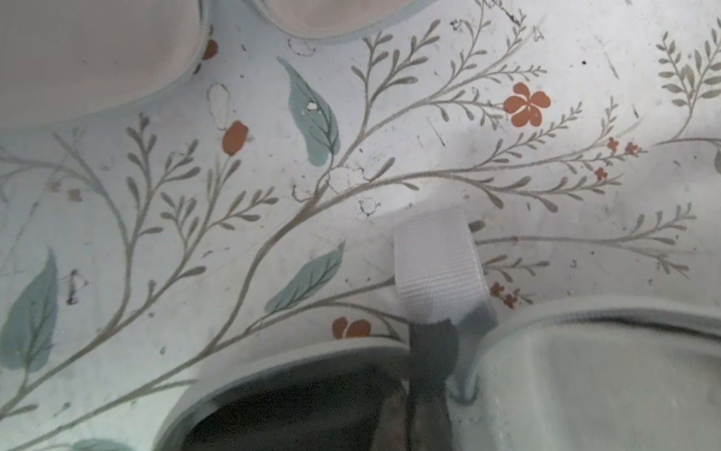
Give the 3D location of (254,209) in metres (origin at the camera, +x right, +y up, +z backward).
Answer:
(-0.030, 0.005, -0.132)

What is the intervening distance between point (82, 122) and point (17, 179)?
0.023 metres

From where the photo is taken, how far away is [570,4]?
0.124 metres

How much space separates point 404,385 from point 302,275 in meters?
0.041

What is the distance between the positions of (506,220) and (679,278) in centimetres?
6.1

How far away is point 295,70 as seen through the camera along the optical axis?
0.129 metres

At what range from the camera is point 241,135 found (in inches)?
5.14

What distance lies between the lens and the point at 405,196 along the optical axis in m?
0.130

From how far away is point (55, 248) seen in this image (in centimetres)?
13.5

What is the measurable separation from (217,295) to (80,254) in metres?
0.039

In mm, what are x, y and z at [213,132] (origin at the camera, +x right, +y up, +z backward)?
(-42, 26, -131)

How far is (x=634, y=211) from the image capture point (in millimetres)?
128

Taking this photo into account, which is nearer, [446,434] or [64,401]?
[446,434]

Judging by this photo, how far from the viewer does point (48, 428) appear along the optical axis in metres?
0.138

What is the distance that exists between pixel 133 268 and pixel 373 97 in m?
0.082

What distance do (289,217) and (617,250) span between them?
0.103 metres

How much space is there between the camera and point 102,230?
0.439 ft

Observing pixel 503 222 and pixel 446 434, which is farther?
pixel 503 222

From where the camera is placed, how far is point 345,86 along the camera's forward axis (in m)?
0.129

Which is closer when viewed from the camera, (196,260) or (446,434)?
(446,434)

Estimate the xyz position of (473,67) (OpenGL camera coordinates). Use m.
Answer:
(0.035, 0.047, -0.127)
